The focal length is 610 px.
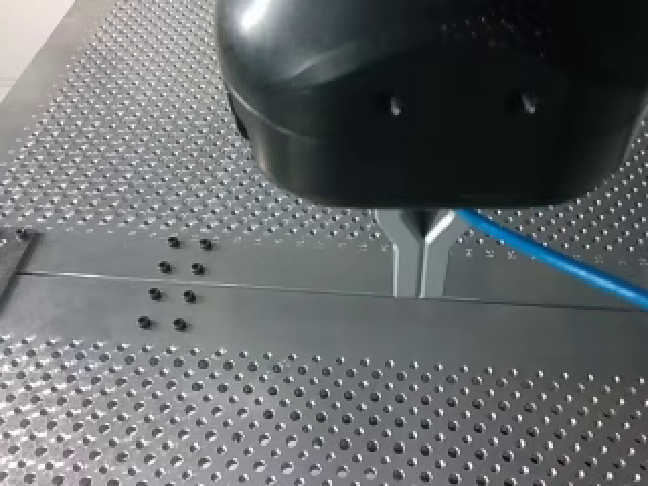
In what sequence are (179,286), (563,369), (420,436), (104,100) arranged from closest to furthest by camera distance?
1. (420,436)
2. (563,369)
3. (179,286)
4. (104,100)

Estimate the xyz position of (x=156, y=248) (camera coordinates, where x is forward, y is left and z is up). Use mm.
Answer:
(589, 155, -5)

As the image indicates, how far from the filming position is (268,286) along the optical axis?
0.552 m

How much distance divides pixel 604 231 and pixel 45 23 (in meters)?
0.763

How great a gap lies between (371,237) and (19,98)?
1.508 ft

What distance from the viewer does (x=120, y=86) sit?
0.759m

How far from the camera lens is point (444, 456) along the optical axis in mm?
441

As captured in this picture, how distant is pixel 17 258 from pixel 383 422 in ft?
1.199

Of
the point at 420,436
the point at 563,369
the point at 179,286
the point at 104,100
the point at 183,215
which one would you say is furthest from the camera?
the point at 104,100

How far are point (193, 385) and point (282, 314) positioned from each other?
9.3 centimetres

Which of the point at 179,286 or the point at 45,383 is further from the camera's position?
the point at 179,286

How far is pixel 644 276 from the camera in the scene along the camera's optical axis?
539 millimetres

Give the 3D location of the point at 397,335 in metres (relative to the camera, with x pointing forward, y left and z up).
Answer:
(0.511, -0.062, -0.077)

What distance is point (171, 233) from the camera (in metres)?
0.599

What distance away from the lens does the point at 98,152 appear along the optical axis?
0.682 metres

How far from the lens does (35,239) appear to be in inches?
23.64

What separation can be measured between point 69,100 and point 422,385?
0.532 meters

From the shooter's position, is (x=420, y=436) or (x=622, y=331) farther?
(x=622, y=331)

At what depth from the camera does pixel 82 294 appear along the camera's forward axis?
21.90 inches

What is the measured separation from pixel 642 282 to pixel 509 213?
13.7cm

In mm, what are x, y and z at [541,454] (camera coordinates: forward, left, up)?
(439, -160, -156)

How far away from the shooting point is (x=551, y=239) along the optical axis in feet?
1.883

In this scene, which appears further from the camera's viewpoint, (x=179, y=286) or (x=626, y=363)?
(x=179, y=286)
